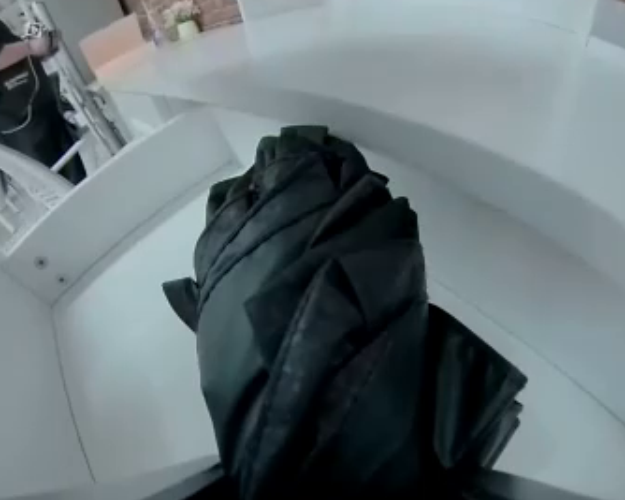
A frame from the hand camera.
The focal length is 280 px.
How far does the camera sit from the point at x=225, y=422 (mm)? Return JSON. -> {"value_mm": 70}
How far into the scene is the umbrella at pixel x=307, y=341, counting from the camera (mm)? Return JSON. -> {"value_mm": 69}
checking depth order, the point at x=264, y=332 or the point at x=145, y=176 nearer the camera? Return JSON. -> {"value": "point at x=264, y=332"}
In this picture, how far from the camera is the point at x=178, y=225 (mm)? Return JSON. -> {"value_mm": 293}
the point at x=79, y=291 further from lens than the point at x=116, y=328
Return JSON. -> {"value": true}
